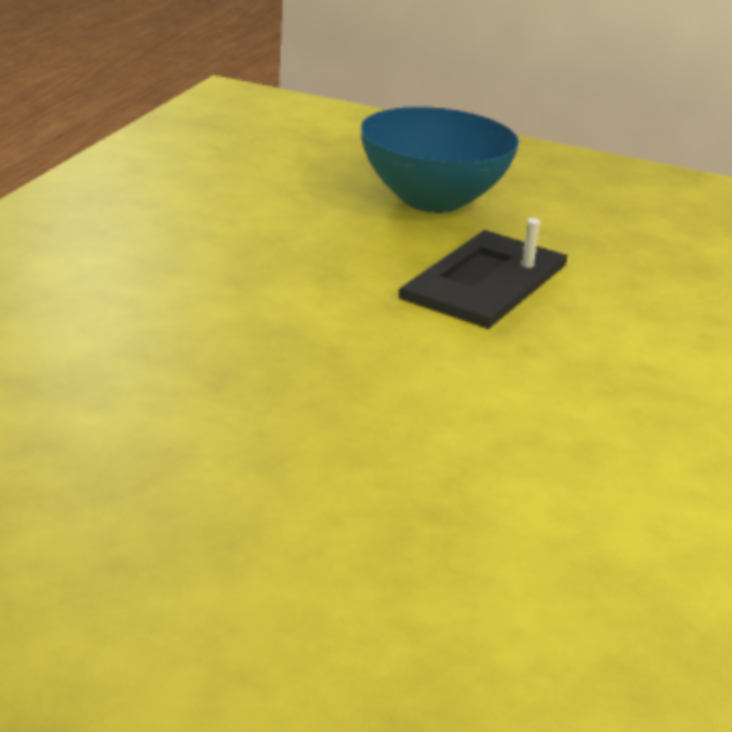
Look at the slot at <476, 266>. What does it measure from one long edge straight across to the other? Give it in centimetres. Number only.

2.6

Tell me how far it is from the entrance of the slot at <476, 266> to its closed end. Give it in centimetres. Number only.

0.6

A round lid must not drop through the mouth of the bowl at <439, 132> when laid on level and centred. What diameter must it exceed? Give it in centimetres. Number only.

12.0

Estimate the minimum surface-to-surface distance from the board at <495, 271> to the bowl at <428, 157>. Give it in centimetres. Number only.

3.2

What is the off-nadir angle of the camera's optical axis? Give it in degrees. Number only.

60

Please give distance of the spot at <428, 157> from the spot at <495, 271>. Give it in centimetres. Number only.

18.8

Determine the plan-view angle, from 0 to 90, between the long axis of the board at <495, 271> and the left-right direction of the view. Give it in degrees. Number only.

59

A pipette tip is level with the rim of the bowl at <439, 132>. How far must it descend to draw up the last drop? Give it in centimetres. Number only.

5.0

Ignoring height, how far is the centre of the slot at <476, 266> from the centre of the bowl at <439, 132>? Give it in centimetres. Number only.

13.6

